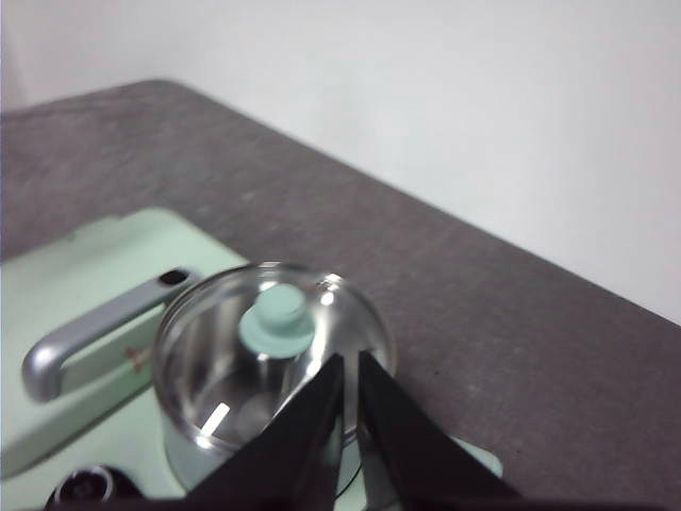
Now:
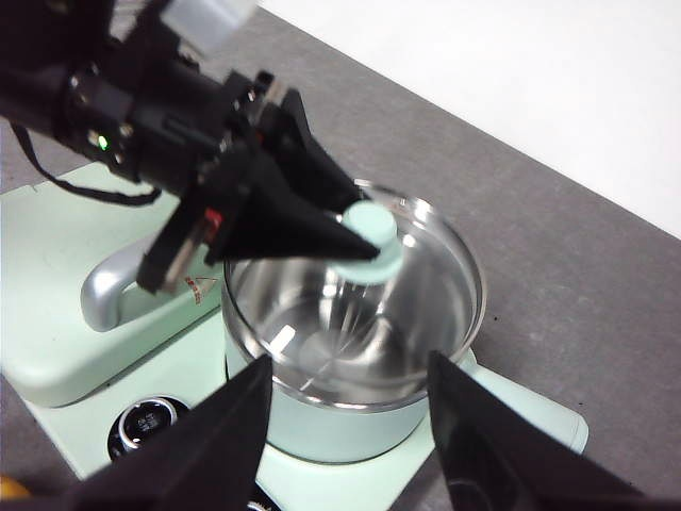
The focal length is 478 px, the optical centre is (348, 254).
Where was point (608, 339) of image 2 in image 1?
[542, 386]
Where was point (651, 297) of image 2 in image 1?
[582, 344]
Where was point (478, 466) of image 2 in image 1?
on the gripper
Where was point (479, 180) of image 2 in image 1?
[419, 244]
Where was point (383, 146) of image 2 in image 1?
[329, 217]
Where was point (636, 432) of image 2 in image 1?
[573, 475]
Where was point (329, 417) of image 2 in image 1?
hidden
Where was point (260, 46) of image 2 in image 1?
[214, 132]
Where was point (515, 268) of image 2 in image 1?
[454, 324]
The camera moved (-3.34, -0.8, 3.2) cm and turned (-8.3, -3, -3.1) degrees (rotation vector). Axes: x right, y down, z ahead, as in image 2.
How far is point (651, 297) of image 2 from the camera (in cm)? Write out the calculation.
In image 1: (582, 344)
Lens distortion: small
With the camera's turn undone = (582, 344) rotated by (8.3, 3, 3.1) degrees = (606, 288)
Parallax in x = 606 - 651 = -45 px
Pixels from centre = 606 - 348 = 258 px
Depth = (focal length * move right - pixels from centre * move ahead) / parallax = (478 * (-3.34) - 258 * 3.2) / (-45) = (-1596.52 - 825.6) / (-45) = -2422.12 / (-45) = 53.8 cm
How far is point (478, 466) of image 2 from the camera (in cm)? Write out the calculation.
In image 1: it moves with the camera, so can't triangulate
Depth by eye: about 8.6 cm
